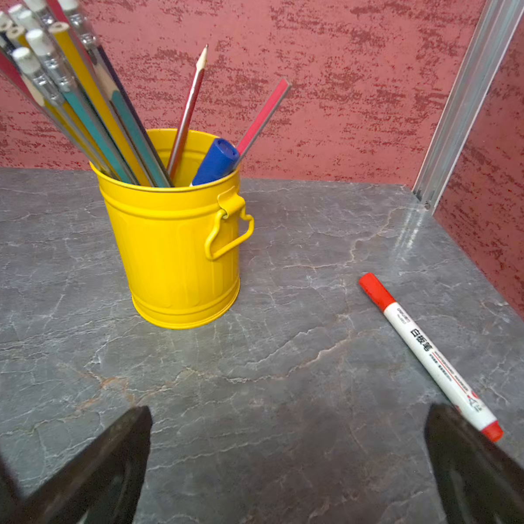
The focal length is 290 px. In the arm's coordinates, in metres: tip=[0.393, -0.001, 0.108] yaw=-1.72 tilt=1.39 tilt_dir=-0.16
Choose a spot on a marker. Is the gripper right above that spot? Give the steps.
Marker: pixel (433, 358)
Going straight down, the gripper lands at: (272, 520)
Error right in the picture ≈ 0.116 m
Error up in the picture ≈ 0.089 m
Picture right, in the arm's axes = (cos(yaw), sin(yaw)) = (cos(-1.72), sin(-1.72)) = (-0.149, -0.989)
Picture up, in the arm's axes = (-sin(yaw), cos(yaw)) = (0.989, -0.149)
Move = error right × picture right + error up × picture up = 0.116 × (-0.149, -0.989) + 0.089 × (0.989, -0.149) = (0.071, -0.128) m
Target = tip + move = (0.393, -0.001) + (0.071, -0.128) = (0.464, -0.129) m
Length of the move = √(0.071² + (-0.128)²) = 0.146 m
Lined up (within 0.02 m)? 0.146 ≥ 0.02, so no
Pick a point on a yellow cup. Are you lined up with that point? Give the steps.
Yellow cup: pixel (179, 253)
Going straight down, the gripper lands at: (272, 520)
Error right in the picture ≈ -0.069 m
Error up in the picture ≈ 0.107 m
Picture right, in the arm's axes = (cos(yaw), sin(yaw)) = (cos(-1.72), sin(-1.72)) = (-0.149, -0.989)
Picture up, in the arm's axes = (-sin(yaw), cos(yaw)) = (0.989, -0.149)
Move = error right × picture right + error up × picture up = -0.069 × (-0.149, -0.989) + 0.107 × (0.989, -0.149) = (0.116, 0.052) m
Target = tip + move = (0.393, -0.001) + (0.116, 0.052) = (0.509, 0.051) m
Length of the move = √(0.116² + 0.052²) = 0.127 m
Lined up (within 0.02 m)? 0.127 ≥ 0.02, so no
